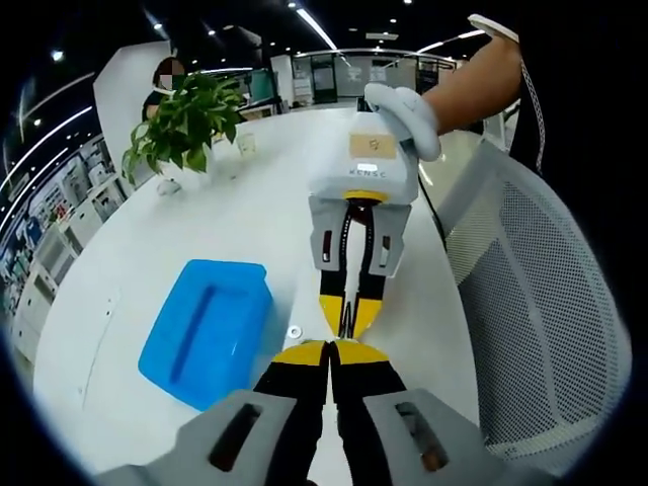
| depth to the surface at (270, 237) | 34.4 centimetres. |
| distance from camera to the surface at (450, 377) | 16.1 centimetres. |
| farther of the surface at (237, 317) and the surface at (406, 178) | The surface at (237, 317). |
| the surface at (268, 207) depth estimate | 41.4 centimetres. |
| the surface at (264, 111) camera distance | 248.1 centimetres. |
| camera range to the surface at (482, 322) | 22.9 centimetres. |
| the surface at (450, 377) to the surface at (264, 111) dist | 321.3 centimetres. |
